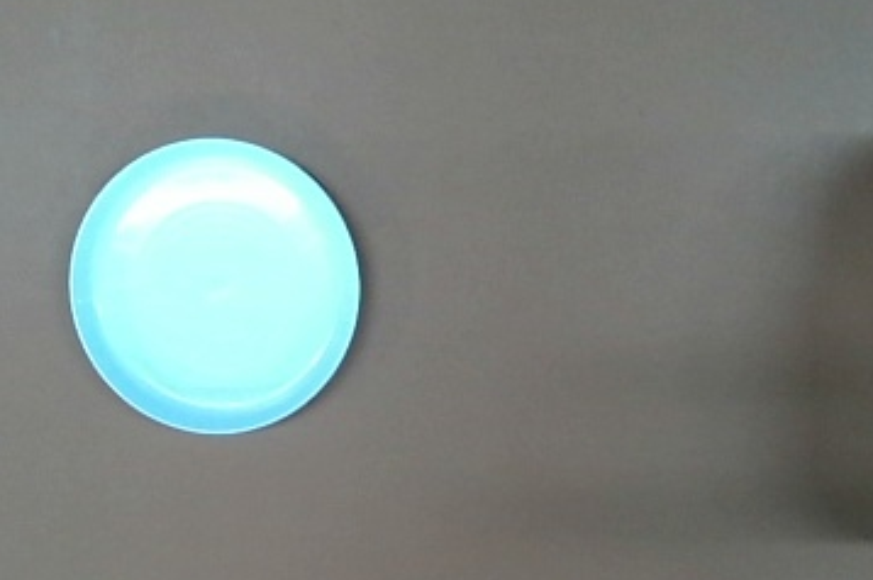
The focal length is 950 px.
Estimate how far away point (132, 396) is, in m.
0.614
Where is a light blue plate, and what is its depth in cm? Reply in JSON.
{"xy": [213, 261], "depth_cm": 60.4}
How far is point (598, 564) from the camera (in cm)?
62.6
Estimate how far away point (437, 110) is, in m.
0.586
